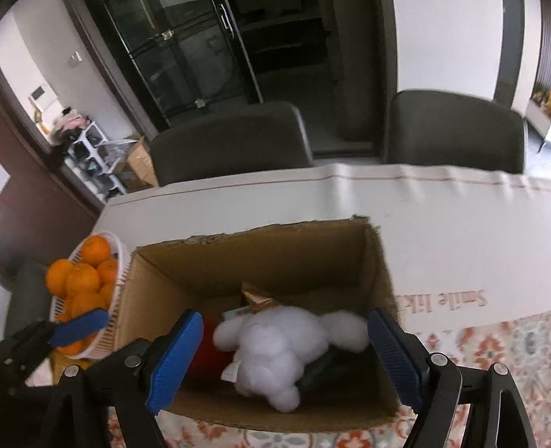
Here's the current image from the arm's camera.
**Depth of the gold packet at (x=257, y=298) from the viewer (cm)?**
25.3 cm

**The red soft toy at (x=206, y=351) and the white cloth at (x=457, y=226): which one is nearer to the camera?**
the red soft toy

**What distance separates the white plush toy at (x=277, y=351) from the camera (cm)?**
15.2 cm

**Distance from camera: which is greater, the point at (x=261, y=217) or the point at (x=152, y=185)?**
the point at (x=152, y=185)

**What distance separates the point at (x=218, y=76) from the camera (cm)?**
116.0 cm

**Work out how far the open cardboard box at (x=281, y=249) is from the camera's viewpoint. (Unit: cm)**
21.0 cm

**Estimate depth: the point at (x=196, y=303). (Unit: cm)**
31.7 cm

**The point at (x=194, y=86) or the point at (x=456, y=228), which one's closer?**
the point at (x=456, y=228)

